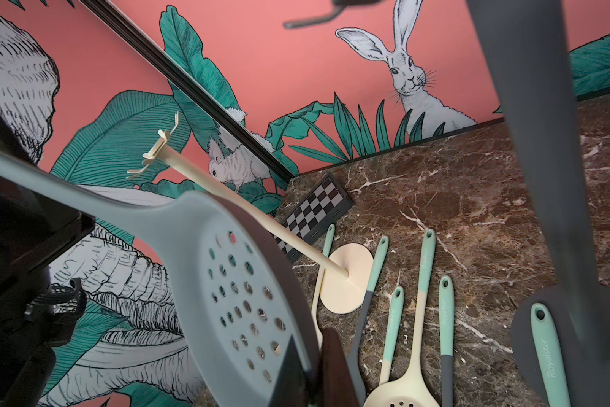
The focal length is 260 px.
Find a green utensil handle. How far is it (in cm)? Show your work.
Location: (380, 253)
Edge pixels: (370, 291), (386, 236)
Size in pixels = √((386 - 370)² + (291 - 236)²) = 57 px
Actual size ≈ 10.6 cm
Depth = focal length · actual size / size in pixels = 260 · 10.6 / 57 = 48.4 cm
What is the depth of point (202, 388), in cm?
64.2
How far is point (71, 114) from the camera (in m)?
0.57
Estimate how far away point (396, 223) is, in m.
0.52
